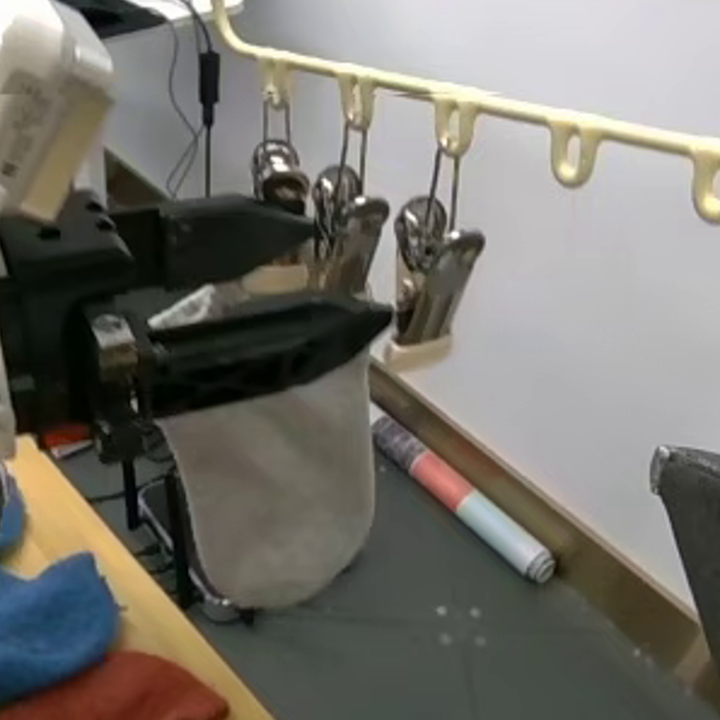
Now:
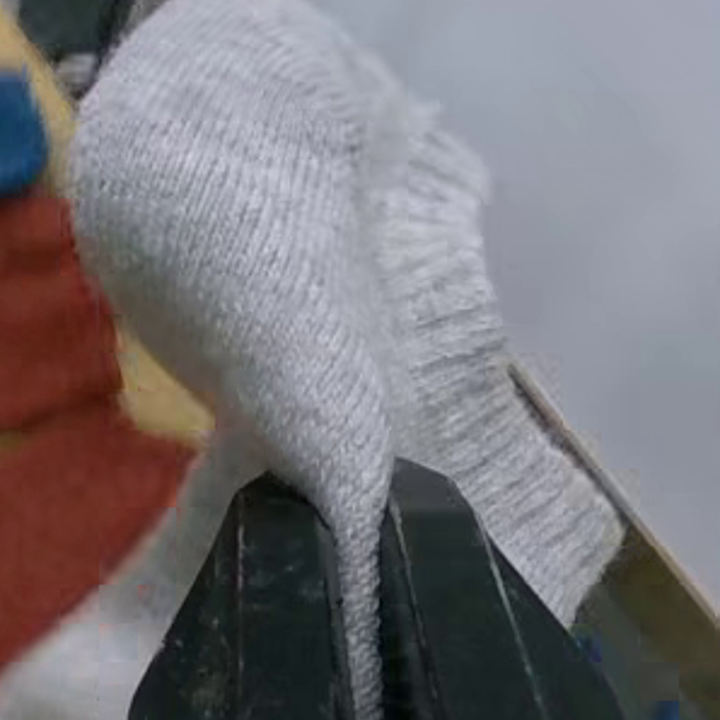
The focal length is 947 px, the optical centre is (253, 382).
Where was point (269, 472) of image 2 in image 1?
on the gripper
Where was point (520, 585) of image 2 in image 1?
on the gripper
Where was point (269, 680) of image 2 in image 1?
on the gripper
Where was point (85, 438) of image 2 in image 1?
out of view
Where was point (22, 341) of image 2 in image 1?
out of view
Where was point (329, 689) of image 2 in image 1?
on the gripper
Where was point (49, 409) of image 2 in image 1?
out of view
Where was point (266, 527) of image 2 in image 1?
on the gripper
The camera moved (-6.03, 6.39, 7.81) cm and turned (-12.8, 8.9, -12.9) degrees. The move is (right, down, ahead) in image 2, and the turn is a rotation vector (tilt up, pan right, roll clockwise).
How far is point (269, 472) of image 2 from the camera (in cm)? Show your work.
Match in image 1: it moves with the camera, so can't triangulate
Depth ~ 8.5 cm
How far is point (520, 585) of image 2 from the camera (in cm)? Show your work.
Match in image 1: it moves with the camera, so can't triangulate
Depth ~ 7.2 cm
